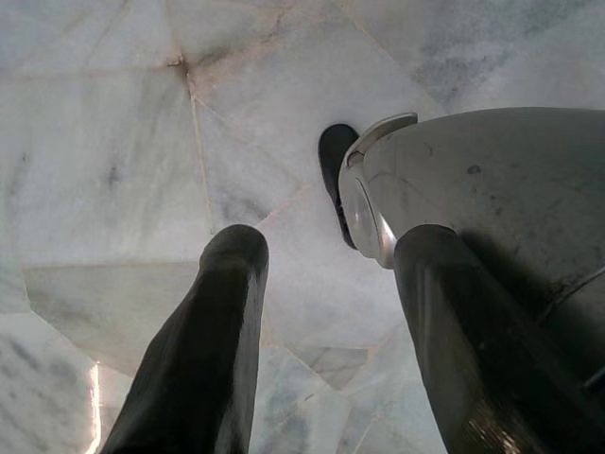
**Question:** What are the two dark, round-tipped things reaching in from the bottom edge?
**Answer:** The gripper's fingers

**Question:** how far away is pixel [410, 318] from the camera in this shot
(in cm) Just the number.
**Answer:** 8.7

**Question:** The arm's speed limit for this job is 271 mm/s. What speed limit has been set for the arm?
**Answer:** 271 mm/s

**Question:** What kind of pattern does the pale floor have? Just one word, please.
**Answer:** Marbled

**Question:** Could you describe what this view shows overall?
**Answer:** Two dark gripper fingers reach in from the bottom of the view over a pale, veined stone floor. A worn grey rounded body fills the right side, and a slim black object with a rounded end lies on the floor just beyond its tip. A bright streak of light shows at the lower left.

**Question:** For my depth test, please say which of the floor at [113, 141] and pixel [277, 428] is the farther object.
**Answer:** pixel [277, 428]

